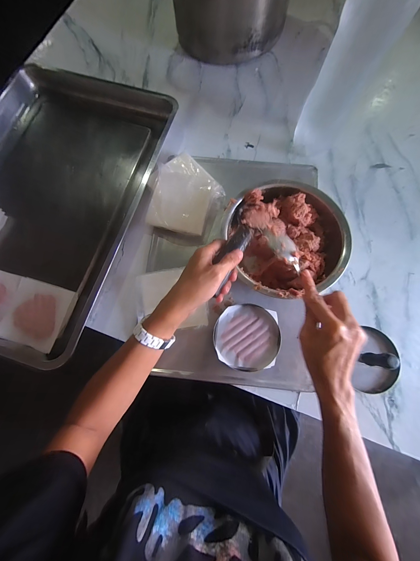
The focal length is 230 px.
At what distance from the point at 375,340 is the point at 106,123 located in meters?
0.732

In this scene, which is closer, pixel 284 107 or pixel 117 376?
pixel 117 376

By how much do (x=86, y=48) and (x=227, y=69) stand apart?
37.2cm

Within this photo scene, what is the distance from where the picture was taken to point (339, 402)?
0.282 metres

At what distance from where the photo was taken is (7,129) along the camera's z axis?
20.34 inches

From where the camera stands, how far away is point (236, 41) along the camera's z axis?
527 millimetres

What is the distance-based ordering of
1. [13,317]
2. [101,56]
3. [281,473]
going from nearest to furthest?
1. [13,317]
2. [281,473]
3. [101,56]

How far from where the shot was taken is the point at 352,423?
0.930ft

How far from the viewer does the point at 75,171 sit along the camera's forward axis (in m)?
0.512

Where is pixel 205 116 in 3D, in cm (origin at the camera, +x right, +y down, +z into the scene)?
(-0.9, -38.5, 54.4)

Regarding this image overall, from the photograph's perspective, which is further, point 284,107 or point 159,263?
point 284,107

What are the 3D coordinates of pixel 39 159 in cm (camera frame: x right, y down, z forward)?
(-38.3, -27.0, 51.9)

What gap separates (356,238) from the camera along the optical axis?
0.465 metres

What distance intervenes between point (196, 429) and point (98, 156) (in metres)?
0.592

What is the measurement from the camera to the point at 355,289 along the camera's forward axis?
440 mm

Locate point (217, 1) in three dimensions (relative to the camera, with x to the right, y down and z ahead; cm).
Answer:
(1.5, -59.4, 49.4)

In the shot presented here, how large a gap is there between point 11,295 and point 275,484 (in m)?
0.566

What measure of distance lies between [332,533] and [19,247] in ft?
2.258

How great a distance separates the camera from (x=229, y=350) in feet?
1.327

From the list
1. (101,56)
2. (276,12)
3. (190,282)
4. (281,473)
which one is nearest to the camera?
(190,282)

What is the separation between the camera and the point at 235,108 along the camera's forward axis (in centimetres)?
54.9

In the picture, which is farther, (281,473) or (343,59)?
(281,473)

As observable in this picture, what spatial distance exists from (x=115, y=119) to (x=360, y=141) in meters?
0.567
